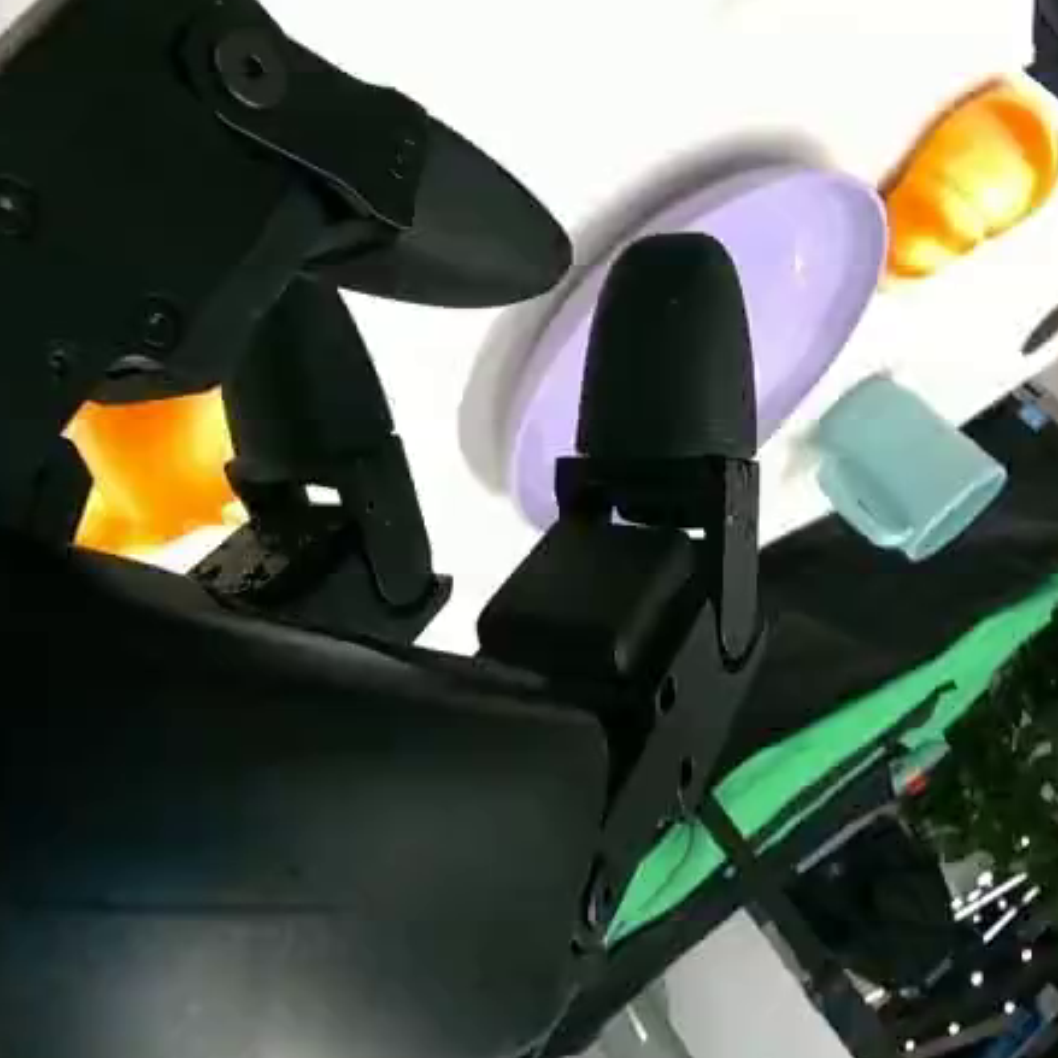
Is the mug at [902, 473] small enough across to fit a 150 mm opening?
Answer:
Yep
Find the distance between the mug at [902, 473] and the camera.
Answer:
Approx. 0.571 m
